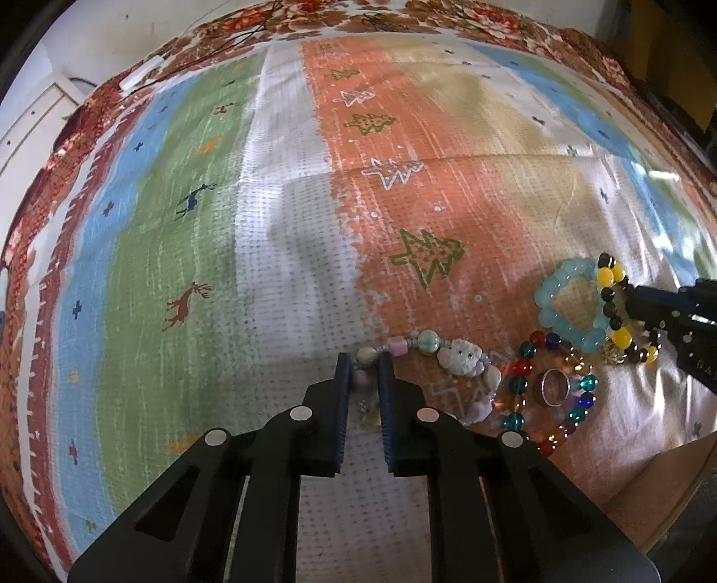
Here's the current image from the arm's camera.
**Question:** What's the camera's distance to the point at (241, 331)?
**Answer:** 12.6 cm

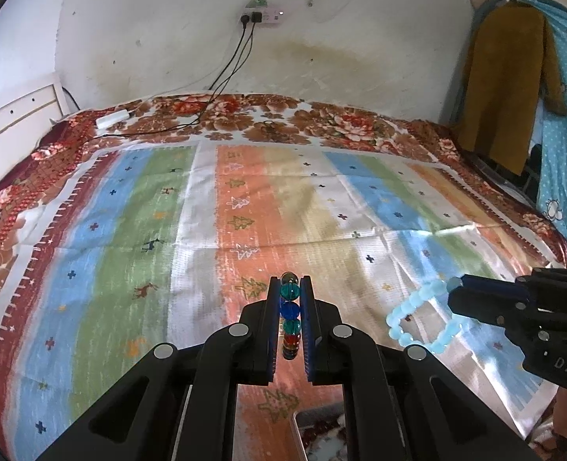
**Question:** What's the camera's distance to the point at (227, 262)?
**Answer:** 33.2 cm

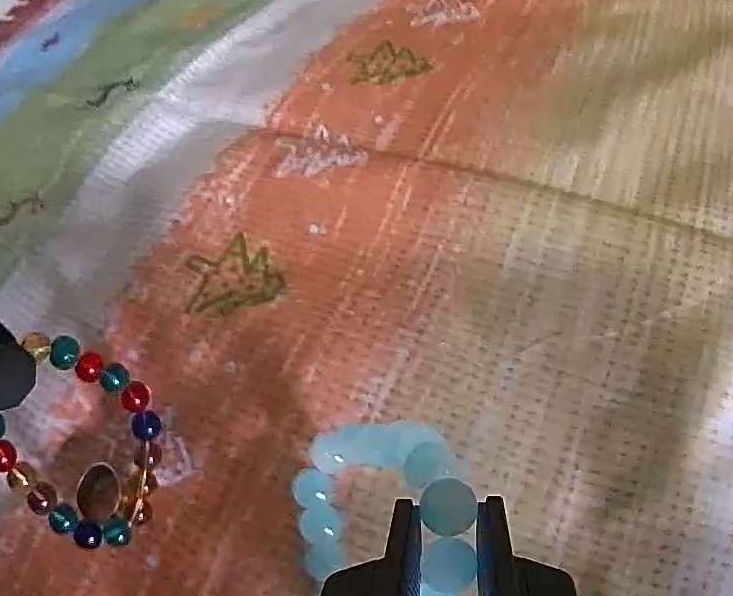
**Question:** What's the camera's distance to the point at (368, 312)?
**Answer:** 20.6 cm

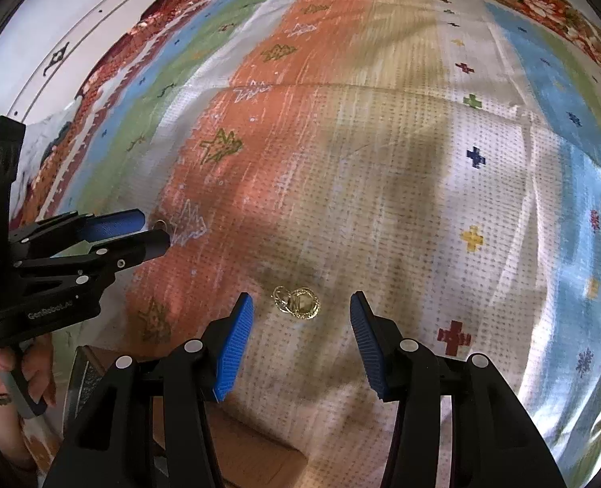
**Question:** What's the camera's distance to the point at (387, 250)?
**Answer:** 13.3 cm

